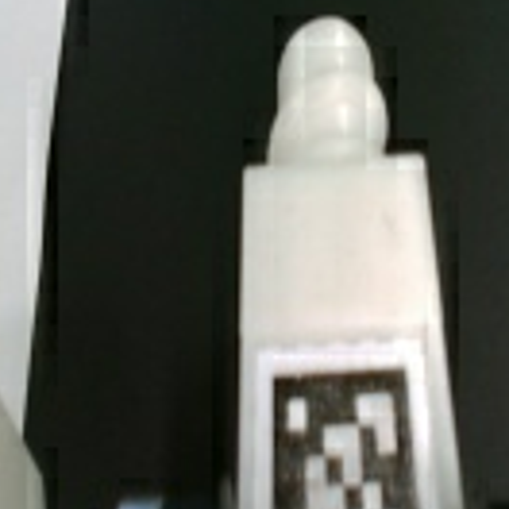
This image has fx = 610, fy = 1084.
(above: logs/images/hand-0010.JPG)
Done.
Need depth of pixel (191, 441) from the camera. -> 12.3 cm.
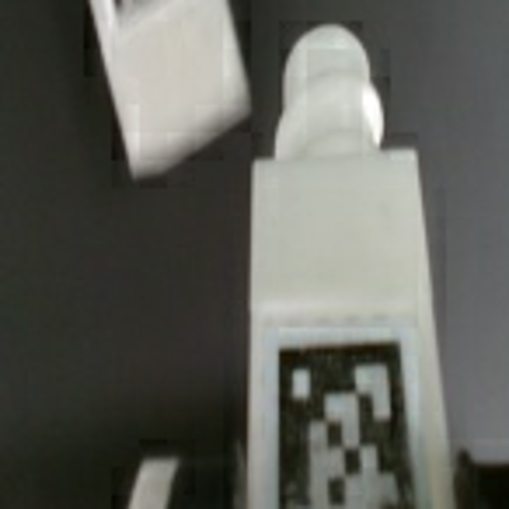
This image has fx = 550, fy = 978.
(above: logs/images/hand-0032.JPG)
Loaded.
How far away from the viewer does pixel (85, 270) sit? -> 17.1 cm.
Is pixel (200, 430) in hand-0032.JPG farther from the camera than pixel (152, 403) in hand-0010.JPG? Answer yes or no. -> Yes.
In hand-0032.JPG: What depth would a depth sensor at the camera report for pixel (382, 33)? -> 16.4 cm.
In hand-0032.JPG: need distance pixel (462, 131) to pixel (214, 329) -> 8.4 cm.
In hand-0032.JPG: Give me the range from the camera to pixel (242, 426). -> 17.1 cm.
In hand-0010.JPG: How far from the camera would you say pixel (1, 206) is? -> 14.8 cm.
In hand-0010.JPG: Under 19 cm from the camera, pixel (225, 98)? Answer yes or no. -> Yes.
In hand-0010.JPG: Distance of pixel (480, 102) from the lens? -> 14.6 cm.
